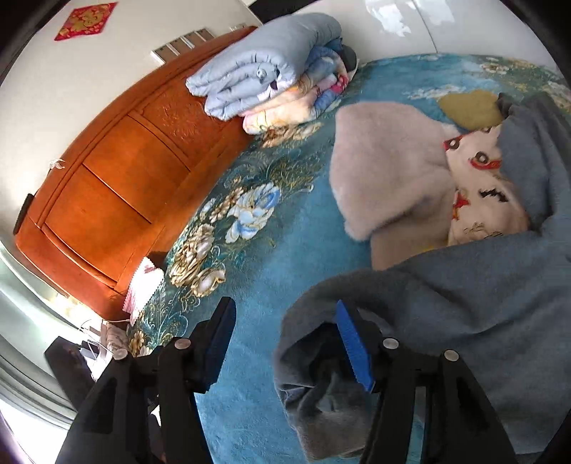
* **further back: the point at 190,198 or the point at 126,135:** point at 190,198
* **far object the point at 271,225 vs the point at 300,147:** point at 300,147
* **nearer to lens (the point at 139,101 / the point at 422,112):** point at 422,112
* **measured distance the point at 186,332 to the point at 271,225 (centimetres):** 29.2
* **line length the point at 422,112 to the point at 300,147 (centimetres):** 33.7
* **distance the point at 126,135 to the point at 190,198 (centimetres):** 36.9
